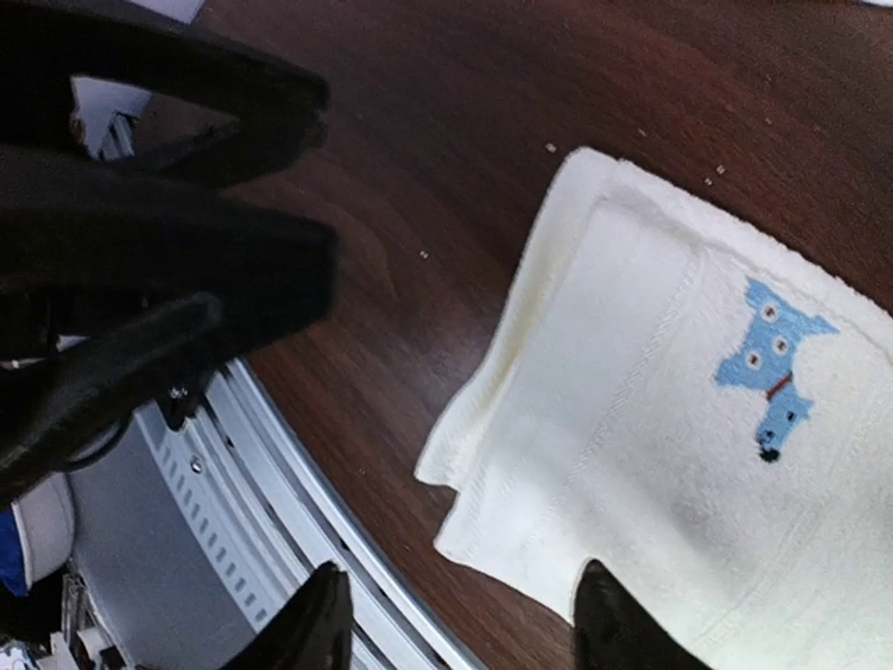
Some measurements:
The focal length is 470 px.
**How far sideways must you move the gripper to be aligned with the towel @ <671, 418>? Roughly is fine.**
right 0.06 m

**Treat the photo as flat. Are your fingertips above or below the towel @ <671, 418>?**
below

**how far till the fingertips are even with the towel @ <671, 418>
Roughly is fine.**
approx. 0.05 m

